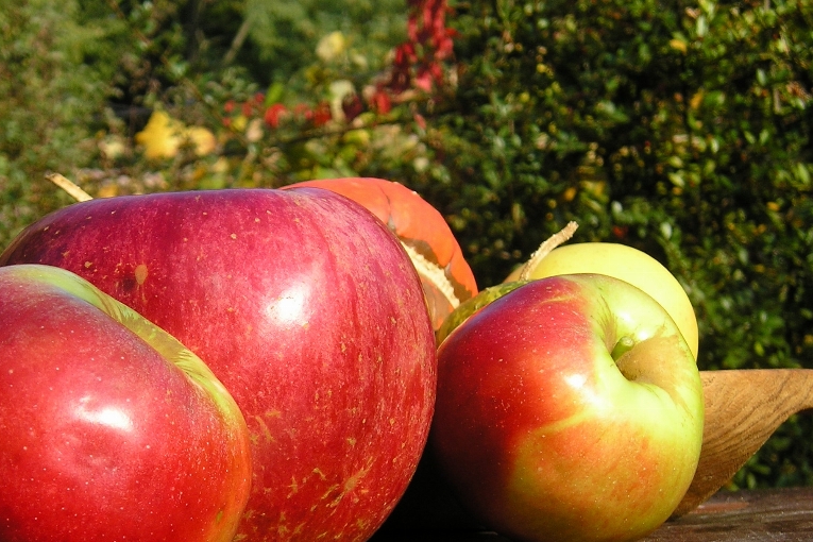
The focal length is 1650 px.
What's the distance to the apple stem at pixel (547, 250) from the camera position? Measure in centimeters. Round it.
About 45 centimeters from the camera.
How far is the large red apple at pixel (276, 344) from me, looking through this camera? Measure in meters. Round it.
It's about 0.36 meters away.
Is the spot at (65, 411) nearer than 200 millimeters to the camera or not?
No.
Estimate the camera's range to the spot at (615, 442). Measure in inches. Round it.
I'd say 15 inches.
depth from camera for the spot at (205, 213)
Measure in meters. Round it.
It's 0.37 meters away.
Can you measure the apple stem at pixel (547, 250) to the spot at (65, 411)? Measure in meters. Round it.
roughly 0.18 meters
